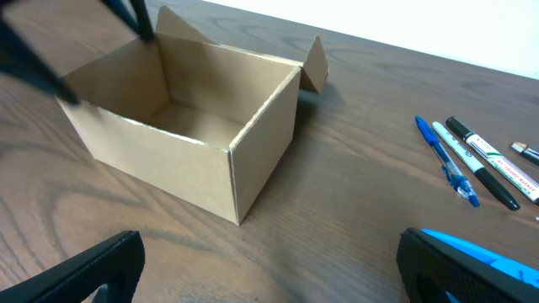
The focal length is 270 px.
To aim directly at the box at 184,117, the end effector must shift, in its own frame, down.
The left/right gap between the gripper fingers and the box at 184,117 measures 113 mm left.
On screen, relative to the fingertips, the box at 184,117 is higher.
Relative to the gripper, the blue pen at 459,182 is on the right.
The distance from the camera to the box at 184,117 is 366 mm.
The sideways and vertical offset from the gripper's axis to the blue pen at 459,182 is 203 mm right and 79 mm down.
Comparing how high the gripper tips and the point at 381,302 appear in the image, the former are higher.
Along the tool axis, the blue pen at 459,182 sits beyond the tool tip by 177 mm.
